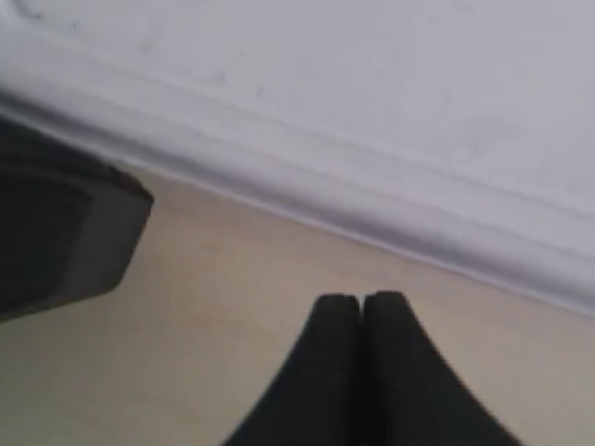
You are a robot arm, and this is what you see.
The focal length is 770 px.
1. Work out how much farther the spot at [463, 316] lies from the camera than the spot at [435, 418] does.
The spot at [463, 316] is farther by 0.10 m.
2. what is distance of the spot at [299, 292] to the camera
0.19 m.
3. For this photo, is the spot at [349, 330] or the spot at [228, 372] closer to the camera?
That's the spot at [349, 330].
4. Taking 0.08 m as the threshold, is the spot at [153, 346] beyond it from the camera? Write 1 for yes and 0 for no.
1
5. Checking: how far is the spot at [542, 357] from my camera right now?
That's 0.17 m.
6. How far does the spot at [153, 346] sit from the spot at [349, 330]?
My estimate is 0.09 m.
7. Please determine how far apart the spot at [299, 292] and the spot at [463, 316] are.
The distance is about 0.04 m.
